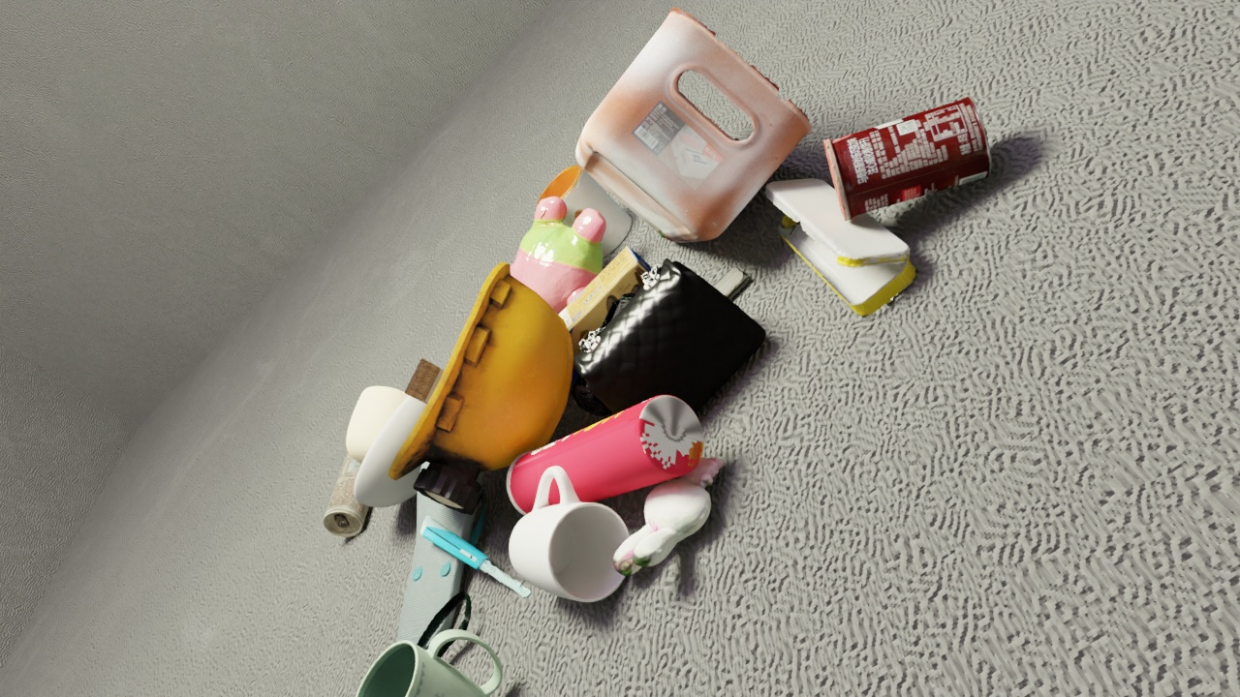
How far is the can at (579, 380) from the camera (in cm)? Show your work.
Opposite edges: (623, 295), (603, 418)
Physical span parallel to the image plane ≈ 13.4 cm
Apparent span = √((623 - 603)² + (418 - 295)²) = 125 px
Focal length ≈ 890 px
Distance from the camera = focal length · physical span / apparent span = 890 · 13.4 / 125 = 95.4 cm
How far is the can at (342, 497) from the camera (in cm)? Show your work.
Opposite edges: (358, 463), (334, 535)
Physical span parallel to the image plane ≈ 10.7 cm
Apparent span = √((358 - 334)² + (535 - 463)²) = 76 px
Distance from the camera = focal length · physical span / apparent span = 890 · 10.7 / 76 = 125.3 cm
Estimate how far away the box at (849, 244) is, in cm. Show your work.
Opposite edges: (772, 181), (891, 300)
Physical span parallel to the image plane ≈ 15.2 cm
Apparent span = √((891 - 772)² + (300 - 181)²) = 168 px
Distance from the camera = focal length · physical span / apparent span = 890 · 15.2 / 168 = 80.5 cm
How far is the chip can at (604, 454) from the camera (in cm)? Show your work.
Opposite edges: (506, 490), (701, 426)
Physical span parallel to the image plane ≈ 18.4 cm
Apparent span = √((701 - 506)² + (490 - 426)²) = 205 px
Distance from the camera = focal length · physical span / apparent span = 890 · 18.4 / 205 = 79.9 cm
